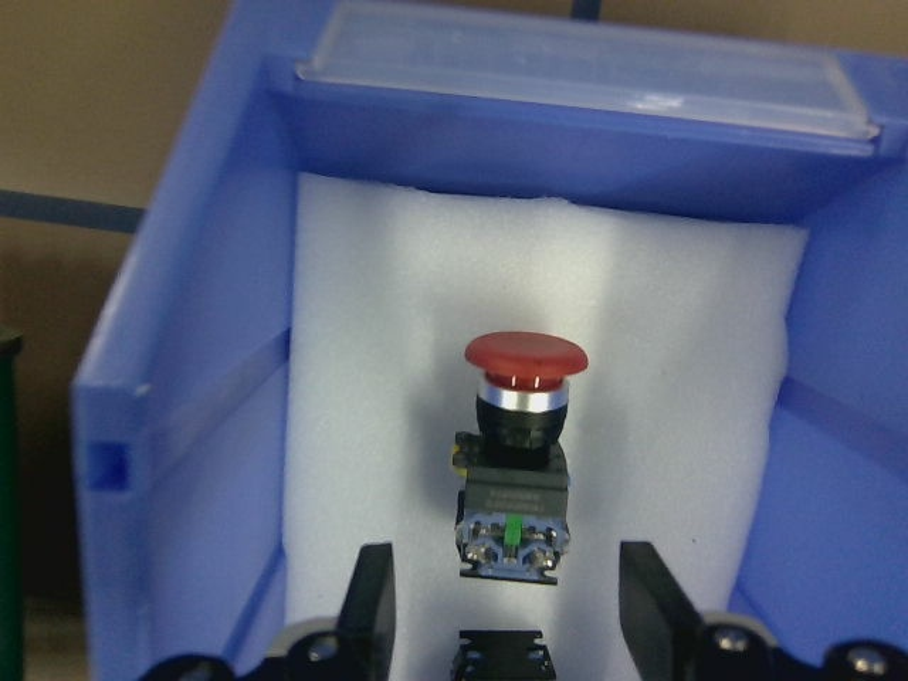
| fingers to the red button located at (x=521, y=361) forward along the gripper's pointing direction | 4.4 centimetres |
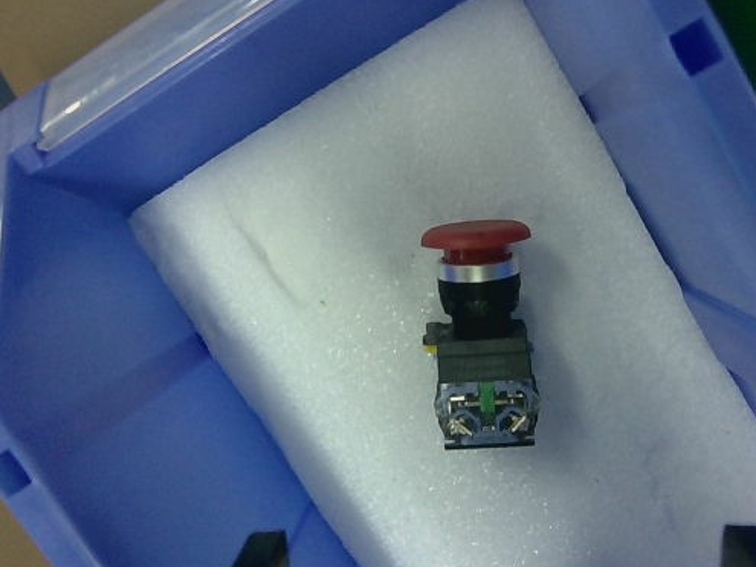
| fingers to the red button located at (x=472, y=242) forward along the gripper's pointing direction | 8.2 centimetres |
